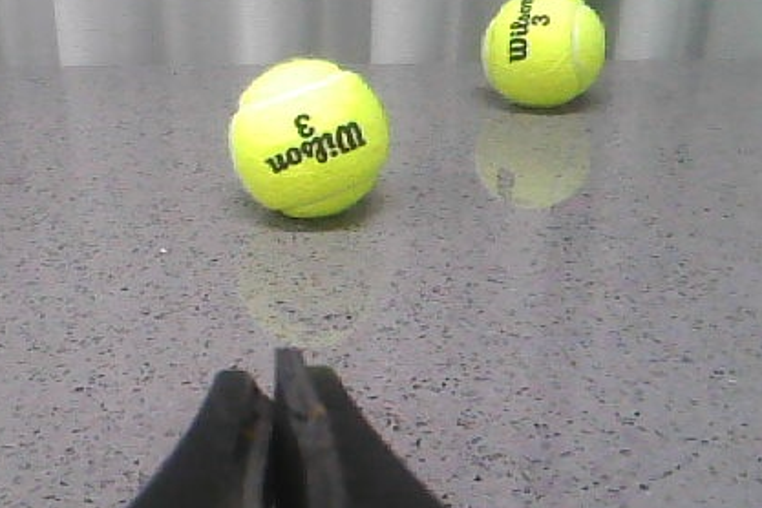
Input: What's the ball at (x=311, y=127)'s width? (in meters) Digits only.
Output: 0.065
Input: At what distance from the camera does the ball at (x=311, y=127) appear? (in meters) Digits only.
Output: 0.352
